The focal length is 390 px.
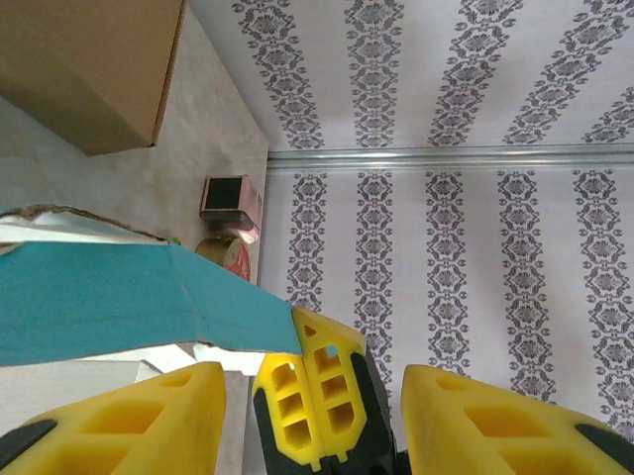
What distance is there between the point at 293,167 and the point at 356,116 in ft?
0.63

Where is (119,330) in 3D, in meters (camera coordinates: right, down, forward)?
(-0.039, 0.018, 0.079)

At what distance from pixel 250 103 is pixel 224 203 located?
265mm

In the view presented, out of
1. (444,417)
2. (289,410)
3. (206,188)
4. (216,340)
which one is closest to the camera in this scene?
(444,417)

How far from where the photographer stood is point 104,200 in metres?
0.30

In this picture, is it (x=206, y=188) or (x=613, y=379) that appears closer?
(x=206, y=188)

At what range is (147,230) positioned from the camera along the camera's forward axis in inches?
14.05

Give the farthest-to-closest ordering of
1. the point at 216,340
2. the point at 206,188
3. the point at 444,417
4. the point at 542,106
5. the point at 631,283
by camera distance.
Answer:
the point at 631,283 → the point at 542,106 → the point at 206,188 → the point at 216,340 → the point at 444,417

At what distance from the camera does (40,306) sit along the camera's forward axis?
77 mm

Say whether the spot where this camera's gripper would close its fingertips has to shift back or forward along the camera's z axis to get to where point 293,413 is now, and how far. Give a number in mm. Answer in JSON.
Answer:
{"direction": "forward", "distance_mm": 68}

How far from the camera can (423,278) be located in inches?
28.53

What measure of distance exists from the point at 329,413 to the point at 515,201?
70.4 cm

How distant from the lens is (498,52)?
0.52 metres

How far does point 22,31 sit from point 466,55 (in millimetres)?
512

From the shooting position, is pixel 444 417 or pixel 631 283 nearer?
pixel 444 417

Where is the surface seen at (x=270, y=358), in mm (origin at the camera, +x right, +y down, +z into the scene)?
(-17, 52, 172)

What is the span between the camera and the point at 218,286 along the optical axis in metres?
0.11

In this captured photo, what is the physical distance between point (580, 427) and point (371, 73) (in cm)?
57.7

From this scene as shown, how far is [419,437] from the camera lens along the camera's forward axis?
81 mm

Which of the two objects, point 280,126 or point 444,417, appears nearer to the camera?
point 444,417

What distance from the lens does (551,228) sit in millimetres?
709

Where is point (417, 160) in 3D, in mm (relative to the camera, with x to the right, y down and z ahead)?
(211, -157, 766)

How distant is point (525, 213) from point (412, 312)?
28.2cm

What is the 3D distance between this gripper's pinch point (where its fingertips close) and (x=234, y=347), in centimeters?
2.7

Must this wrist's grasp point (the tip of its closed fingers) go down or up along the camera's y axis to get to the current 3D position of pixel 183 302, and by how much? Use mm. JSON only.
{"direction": "up", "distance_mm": 20}

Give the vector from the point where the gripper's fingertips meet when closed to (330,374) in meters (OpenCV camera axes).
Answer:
(0.008, 0.022, 0.069)

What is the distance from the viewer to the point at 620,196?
0.70 metres
